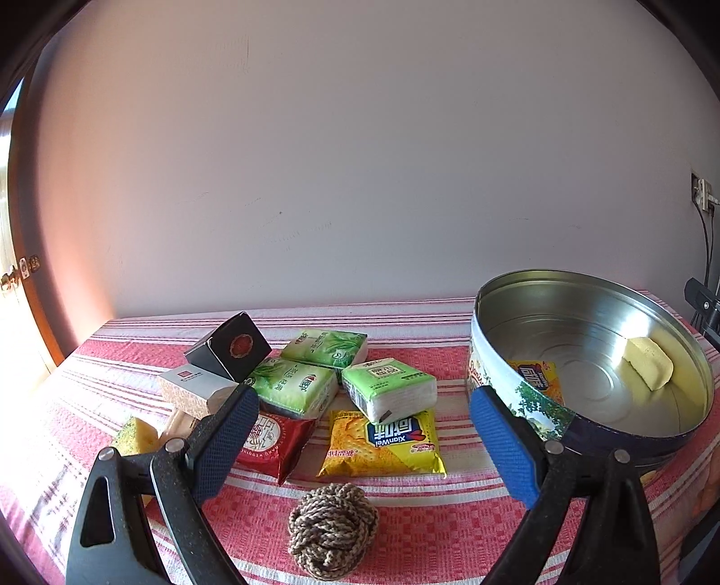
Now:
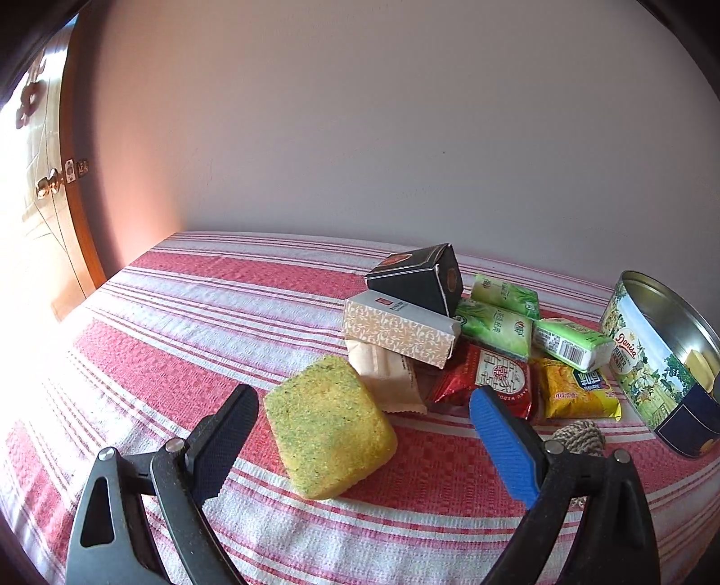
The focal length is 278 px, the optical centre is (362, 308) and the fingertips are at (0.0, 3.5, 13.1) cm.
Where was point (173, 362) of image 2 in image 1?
[86, 426]
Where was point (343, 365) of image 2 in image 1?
[133, 424]
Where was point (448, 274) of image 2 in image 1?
[234, 342]
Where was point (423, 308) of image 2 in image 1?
[215, 375]
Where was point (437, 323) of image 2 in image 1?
[205, 389]
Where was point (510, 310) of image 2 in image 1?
[313, 362]
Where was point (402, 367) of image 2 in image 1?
[188, 426]
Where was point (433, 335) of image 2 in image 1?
[196, 400]
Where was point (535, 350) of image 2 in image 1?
[345, 400]
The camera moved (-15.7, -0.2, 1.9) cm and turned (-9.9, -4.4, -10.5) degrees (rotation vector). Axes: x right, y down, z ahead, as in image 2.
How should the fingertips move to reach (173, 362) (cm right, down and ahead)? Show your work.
In image 1: (86, 426)
Lens distortion: too large to triangulate
Estimated depth ~ 18.9 cm
Right of the camera ~ -15.7 cm
Down from the camera ~ 4.4 cm
From the fingertips = (right, down, depth) - fingertips = (-15.7, 4.4, 18.9) - (0.0, 3.5, 13.1) = (-15.7, 0.9, 5.8) cm
Would closing now pinch that exact spot? no
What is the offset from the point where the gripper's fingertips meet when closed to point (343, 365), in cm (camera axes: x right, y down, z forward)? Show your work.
In image 1: (133, 424)
Lens distortion: too large to triangulate
Estimated depth ~ 14.2 cm
Right of the camera = (x - centre x) * depth / focal length = (343 - 362) * 14.2 / 278 = -1.0 cm
Down from the camera = (y - centre y) * depth / focal length = (365 - 308) * 14.2 / 278 = 2.9 cm
From the fingertips = (right, down, depth) - fingertips = (-1.0, 2.9, 14.2) - (0.0, 3.5, 13.1) = (-1.0, -0.6, 1.1) cm
Would closing now pinch that exact spot? maybe
